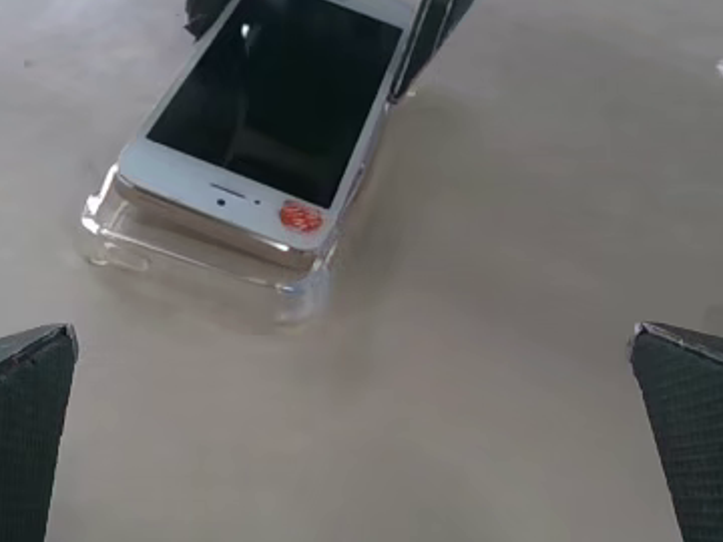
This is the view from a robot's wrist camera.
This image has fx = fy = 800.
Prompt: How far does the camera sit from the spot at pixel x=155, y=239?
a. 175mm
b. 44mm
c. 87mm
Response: a

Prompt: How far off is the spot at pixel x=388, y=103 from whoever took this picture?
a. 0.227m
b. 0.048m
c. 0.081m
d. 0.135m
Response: a

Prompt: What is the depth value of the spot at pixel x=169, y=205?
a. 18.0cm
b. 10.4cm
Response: a

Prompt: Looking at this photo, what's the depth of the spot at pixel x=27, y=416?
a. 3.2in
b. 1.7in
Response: a

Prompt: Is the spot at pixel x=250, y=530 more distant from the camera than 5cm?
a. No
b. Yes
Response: b

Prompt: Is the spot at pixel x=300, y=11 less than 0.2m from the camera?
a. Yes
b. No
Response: b

